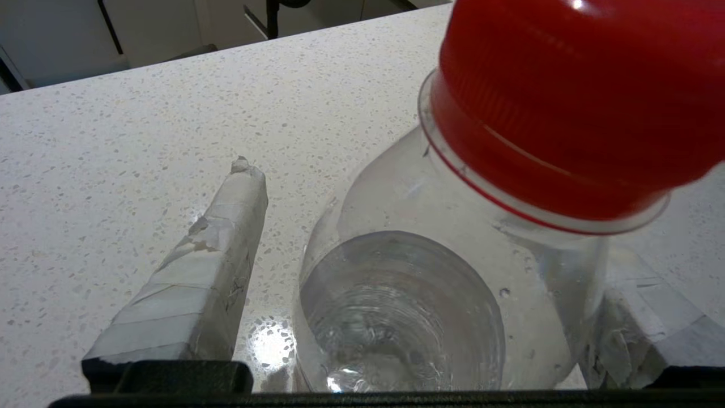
Compute the depth of the spot at pixel (x=258, y=358) in camera coordinates. Answer in meters. Just the number.
=> 0.176
In terms of distance from the camera, by what margin does the spot at pixel (x=353, y=34) exceed the spot at pixel (x=50, y=143), in meters? Just the number.
=> 0.128
The spot at pixel (x=141, y=165) and the spot at pixel (x=33, y=265): which is further from the camera?
=> spot at pixel (x=141, y=165)
What's the z-distance of the spot at pixel (x=206, y=190) from the camera, in meters? Just the number.
=> 0.227
What distance is the spot at pixel (x=36, y=245) from the camera at, in meters? Just the number.
=> 0.191
